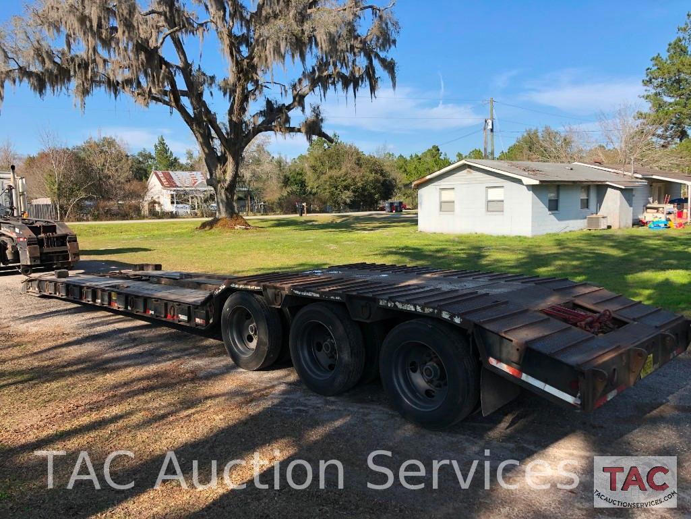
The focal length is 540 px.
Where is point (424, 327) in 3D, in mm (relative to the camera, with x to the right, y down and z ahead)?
(608, 525, 4188)

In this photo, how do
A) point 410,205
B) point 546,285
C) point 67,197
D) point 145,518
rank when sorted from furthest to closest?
point 410,205 > point 67,197 > point 546,285 > point 145,518

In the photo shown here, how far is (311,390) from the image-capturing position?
16.9 ft

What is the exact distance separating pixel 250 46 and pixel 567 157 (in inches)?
1494

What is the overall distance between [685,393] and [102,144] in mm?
62542

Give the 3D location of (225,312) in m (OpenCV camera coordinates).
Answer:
(-1.32, 0.58, 5.96)

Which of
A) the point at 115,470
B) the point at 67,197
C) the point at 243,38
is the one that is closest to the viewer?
the point at 115,470

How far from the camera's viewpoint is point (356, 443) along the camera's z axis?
13.5ft

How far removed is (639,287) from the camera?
32.7 ft

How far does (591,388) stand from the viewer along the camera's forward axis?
11.1 ft

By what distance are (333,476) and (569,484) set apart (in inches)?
60.5

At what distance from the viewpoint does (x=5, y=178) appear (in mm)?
14406

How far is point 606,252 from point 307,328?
1341 centimetres

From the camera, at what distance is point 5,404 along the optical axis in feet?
16.2

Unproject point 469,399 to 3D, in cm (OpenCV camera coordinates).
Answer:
(90, 101, 395)

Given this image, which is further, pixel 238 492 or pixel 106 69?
pixel 106 69

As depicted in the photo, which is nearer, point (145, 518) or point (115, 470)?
point (145, 518)

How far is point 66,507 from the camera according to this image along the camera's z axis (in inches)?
130

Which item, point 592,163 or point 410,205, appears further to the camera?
point 410,205

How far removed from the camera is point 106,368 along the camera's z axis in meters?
5.99

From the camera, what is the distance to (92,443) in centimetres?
415

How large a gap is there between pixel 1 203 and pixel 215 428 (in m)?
13.3

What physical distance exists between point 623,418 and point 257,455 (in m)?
2.99
